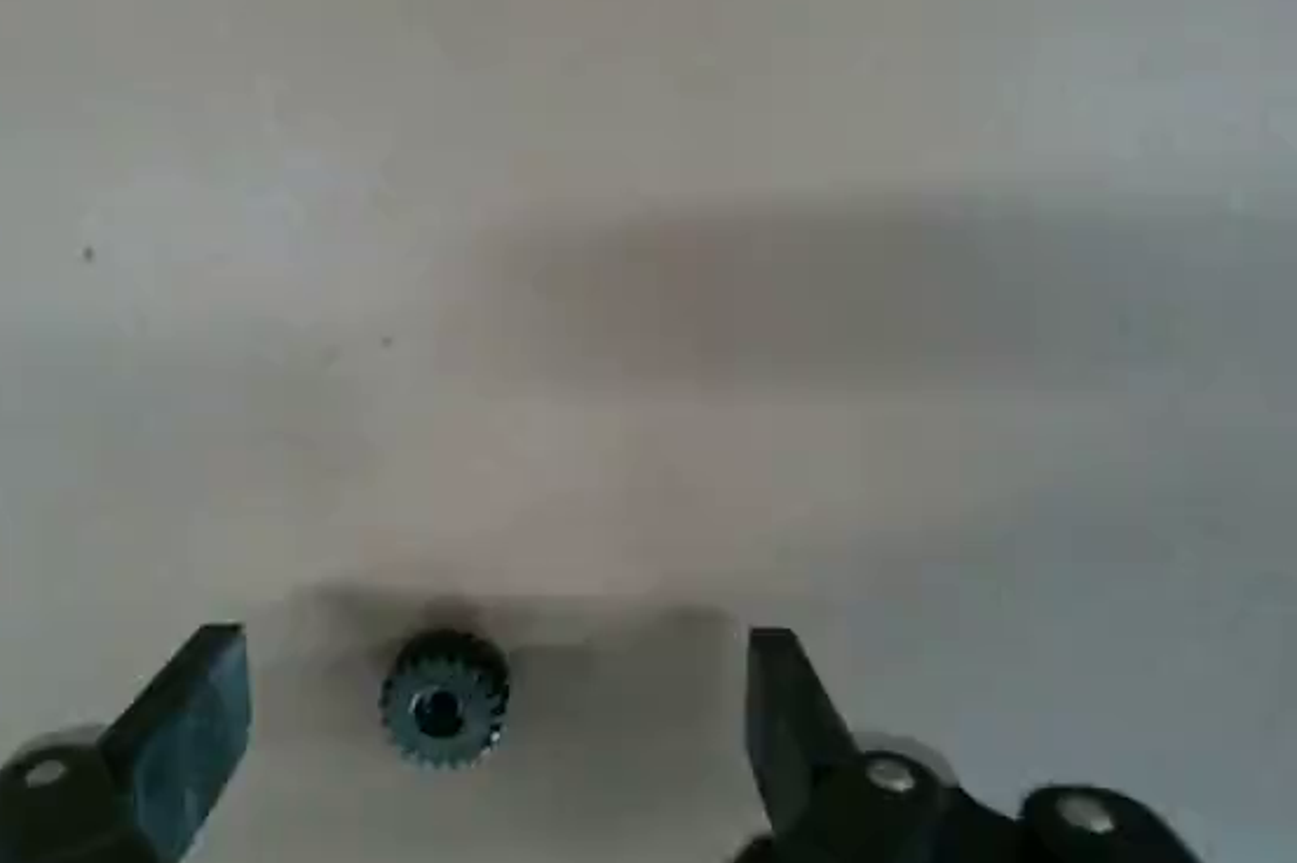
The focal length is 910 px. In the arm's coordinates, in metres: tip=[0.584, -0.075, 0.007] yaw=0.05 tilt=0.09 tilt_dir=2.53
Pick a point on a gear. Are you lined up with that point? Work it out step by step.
Gear: at (444, 695)
Where the gripper would land: (509, 624)
Gap right in the picture: about -0.010 m
Gap up in the picture: about -0.009 m
Picture right, in the arm's axes = (cos(yaw), sin(yaw)) = (cos(0.05), sin(0.05)) = (0.999, 0.050)
Picture up, in the arm's axes = (-sin(yaw), cos(yaw)) = (-0.050, 0.999)
Move = gap right * picture right + gap up * picture up = -0.010 * (0.999, 0.050) + (-0.009) * (-0.050, 0.999) = (-0.010, -0.009) m
Goal = tip + move = (0.584, -0.075) + (-0.010, -0.009) = (0.574, -0.084) m
Length of the move = sqrt((-0.010)^2 + (-0.009)^2) = 0.013 m
Lined up (within 0.02 m)? 0.013 < 0.02, so yes
